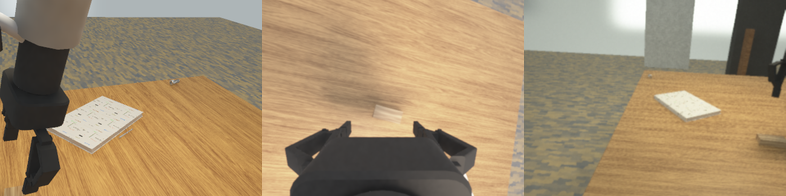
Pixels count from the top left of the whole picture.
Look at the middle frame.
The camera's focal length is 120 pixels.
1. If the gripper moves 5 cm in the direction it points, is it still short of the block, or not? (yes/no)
yes
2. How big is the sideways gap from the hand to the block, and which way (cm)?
1.2 cm right
